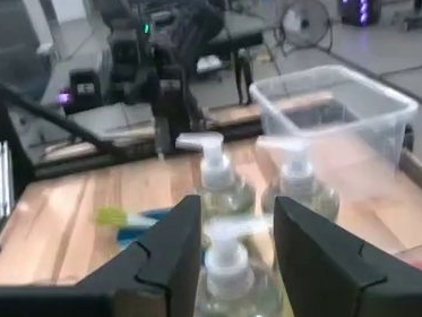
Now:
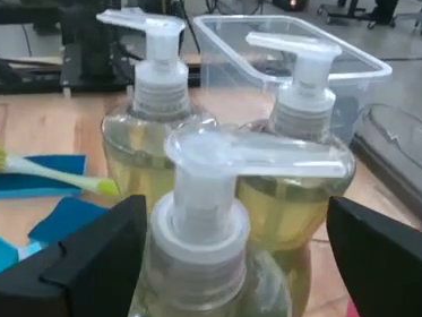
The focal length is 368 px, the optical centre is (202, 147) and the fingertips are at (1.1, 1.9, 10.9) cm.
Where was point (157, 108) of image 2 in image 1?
[216, 185]
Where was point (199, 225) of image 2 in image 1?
[226, 259]
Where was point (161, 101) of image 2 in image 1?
[217, 181]
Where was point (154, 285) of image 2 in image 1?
[211, 290]
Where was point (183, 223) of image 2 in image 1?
[219, 258]
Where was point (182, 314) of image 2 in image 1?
[224, 301]
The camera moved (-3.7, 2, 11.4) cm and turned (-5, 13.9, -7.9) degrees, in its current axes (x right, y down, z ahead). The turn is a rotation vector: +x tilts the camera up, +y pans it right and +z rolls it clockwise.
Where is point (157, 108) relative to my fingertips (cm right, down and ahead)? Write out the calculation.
Same point in image 1: (216, 185)
Lens distortion: small
Corrected for the turn = (216, 185) rotated by (5, -13.9, 7.9) degrees = (123, 149)
Shift in y = 149 - 108 = 41 px
Pixels from centre = 149 - 147 = 2 px
Depth = (focal length * move down - pixels from centre * move ahead) / shift = (368 * 2 - 2 * 11.4) / 41 = (736 - 22.8) / 41 = 713.2 / 41 = 17.4 cm
Right of the camera = (x - centre x) * depth / focal length = (157 - 202) * 17.4 / 368 = -2.1 cm
Down from the camera = (y - centre y) * depth / focal length = (108 - 147) * 17.4 / 368 = -1.8 cm
Offset = (right, down, depth) - fingertips = (-2.1, -1.8, 17.4) - (1.1, 1.9, 10.9) = (-3.2, -3.7, 6.5) cm
Is that point where the fingertips would close? no
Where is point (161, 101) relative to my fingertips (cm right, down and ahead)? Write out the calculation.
Same point in image 1: (217, 181)
Lens distortion: small
Corrected for the turn = (217, 181) rotated by (5, -13.9, 7.9) degrees = (124, 145)
Shift in y = 145 - 101 = 44 px
Pixels from centre = 145 - 147 = -2 px
Depth = (focal length * move down - pixels from centre * move ahead) / shift = (368 * 2 - (-2) * 11.4) / 44 = (736 - (-22.8)) / 44 = 758.8 / 44 = 17.2 cm
Right of the camera = (x - centre x) * depth / focal length = (161 - 202) * 17.2 / 368 = -1.9 cm
Down from the camera = (y - centre y) * depth / focal length = (101 - 147) * 17.2 / 368 = -2.1 cm
Offset = (right, down, depth) - fingertips = (-1.9, -2.1, 17.2) - (1.1, 1.9, 10.9) = (-3.0, -4.0, 6.3) cm
Is that point where the fingertips would close? no
